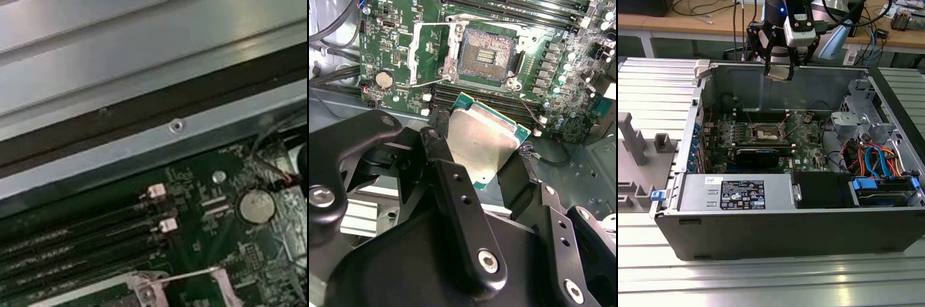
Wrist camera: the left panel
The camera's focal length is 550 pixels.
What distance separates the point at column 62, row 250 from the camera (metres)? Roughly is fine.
0.32
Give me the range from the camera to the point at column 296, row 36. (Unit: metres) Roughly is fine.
0.36
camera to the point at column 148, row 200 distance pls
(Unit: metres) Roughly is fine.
0.33
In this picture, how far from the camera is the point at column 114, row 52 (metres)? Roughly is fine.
0.35
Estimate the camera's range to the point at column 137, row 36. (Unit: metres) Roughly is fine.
0.35
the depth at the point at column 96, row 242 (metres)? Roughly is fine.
0.32
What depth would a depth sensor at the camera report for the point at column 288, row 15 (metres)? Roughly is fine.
0.36
